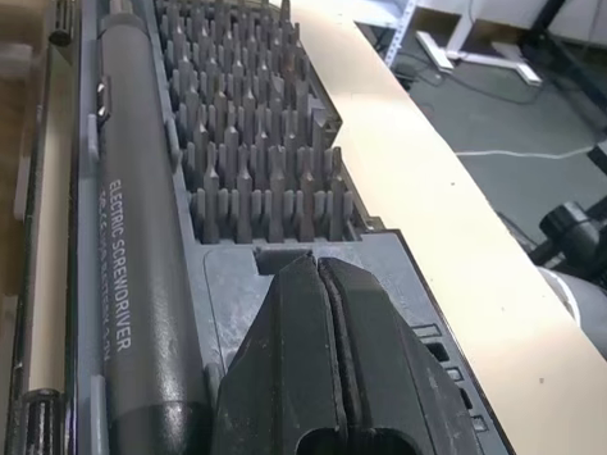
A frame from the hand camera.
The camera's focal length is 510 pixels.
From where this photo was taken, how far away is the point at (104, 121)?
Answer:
about 13 cm
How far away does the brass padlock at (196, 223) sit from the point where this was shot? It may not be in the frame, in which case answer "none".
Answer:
none
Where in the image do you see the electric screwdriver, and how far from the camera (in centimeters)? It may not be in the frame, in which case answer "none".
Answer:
(131, 309), 9 cm
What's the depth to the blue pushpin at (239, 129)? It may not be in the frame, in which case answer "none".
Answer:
none
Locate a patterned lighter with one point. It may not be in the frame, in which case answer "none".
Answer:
none
